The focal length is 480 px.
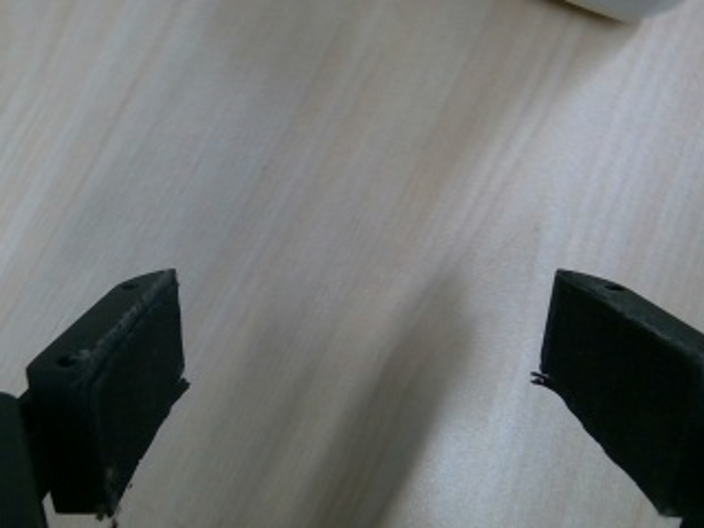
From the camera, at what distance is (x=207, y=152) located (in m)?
0.138

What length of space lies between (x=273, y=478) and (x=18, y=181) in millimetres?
113

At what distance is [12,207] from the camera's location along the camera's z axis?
0.133 metres

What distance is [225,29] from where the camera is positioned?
14.2 cm

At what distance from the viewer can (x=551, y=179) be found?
0.145m

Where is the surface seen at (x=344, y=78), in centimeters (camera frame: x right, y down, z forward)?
(-0.3, -5.6, 14.3)

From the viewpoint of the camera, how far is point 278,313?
13.5 cm

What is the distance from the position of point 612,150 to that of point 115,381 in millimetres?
146

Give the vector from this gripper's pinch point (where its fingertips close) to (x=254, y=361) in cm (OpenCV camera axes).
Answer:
(-3.0, 2.0, 1.9)

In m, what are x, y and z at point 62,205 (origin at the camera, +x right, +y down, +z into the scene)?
(-0.085, -0.017, 0.134)

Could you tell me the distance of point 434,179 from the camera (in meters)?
0.142

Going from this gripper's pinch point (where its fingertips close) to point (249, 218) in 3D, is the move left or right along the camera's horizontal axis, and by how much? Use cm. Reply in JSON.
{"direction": "left", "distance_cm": 3.2}

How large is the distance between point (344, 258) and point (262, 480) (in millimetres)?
66

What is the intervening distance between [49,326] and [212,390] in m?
0.050

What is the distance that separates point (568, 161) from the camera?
0.477 ft

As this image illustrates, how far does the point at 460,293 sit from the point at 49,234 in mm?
120

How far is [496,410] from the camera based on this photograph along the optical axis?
0.137 metres

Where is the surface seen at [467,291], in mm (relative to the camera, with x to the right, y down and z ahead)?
(33, 8, 139)

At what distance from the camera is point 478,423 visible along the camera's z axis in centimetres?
13.6

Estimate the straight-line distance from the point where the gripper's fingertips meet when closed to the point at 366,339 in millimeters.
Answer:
26

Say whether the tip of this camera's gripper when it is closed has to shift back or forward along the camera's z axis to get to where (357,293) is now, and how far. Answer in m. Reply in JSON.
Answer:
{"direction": "forward", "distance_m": 0.023}

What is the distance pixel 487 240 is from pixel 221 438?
0.094m
